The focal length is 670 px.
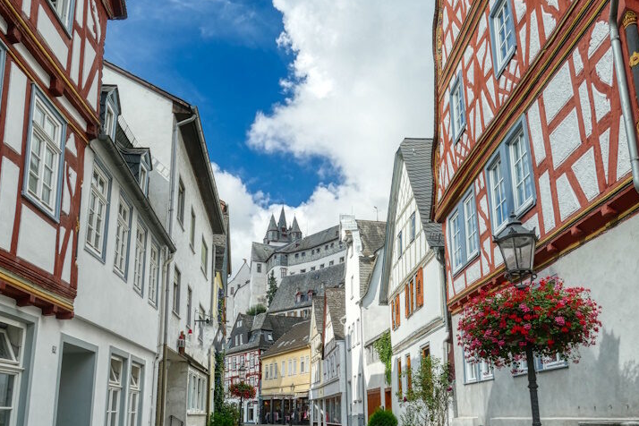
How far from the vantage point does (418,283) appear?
811 inches

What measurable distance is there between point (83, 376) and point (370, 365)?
2159 cm

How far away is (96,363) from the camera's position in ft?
33.2

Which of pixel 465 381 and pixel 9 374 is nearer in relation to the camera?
pixel 9 374

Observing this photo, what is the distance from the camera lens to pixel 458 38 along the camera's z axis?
14.2 metres

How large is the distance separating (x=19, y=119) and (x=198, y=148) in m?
11.5

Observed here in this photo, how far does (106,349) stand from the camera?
35.2ft

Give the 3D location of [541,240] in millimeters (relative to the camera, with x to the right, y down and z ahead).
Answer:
(3192, 392, 9674)

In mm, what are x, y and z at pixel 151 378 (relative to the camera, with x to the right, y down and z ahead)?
(-3642, 3584, 14441)

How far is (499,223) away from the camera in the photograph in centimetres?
1174

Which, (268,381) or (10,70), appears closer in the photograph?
(10,70)

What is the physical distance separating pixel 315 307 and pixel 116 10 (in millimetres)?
40775

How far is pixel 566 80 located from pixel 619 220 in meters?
2.30

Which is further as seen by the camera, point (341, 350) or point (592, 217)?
point (341, 350)

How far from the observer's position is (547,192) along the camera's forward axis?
950 centimetres

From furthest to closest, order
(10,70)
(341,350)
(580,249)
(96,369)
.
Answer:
(341,350) → (96,369) → (580,249) → (10,70)

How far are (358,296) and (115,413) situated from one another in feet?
74.6

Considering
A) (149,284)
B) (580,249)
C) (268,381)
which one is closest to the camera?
(580,249)

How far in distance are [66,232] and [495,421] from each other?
313 inches

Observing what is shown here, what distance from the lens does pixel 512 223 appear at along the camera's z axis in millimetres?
7820

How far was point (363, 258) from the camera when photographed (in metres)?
34.0

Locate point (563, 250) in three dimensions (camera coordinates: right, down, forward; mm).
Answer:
(3304, 504, 9137)

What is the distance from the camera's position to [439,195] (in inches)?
643
